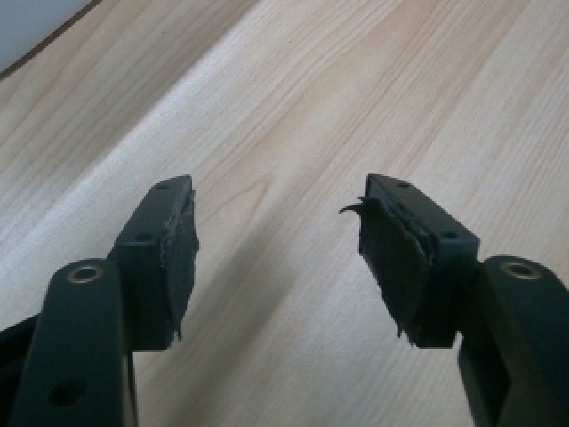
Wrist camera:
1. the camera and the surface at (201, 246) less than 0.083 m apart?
no
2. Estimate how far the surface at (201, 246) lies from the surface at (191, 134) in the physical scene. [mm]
~42 mm
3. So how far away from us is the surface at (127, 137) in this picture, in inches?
I'd estimate 5.3 in.
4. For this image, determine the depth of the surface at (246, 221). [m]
The surface at (246, 221) sits about 0.137 m away.
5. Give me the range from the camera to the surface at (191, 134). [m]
It's 0.140 m away.
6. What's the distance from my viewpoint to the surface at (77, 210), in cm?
About 12.4 cm.
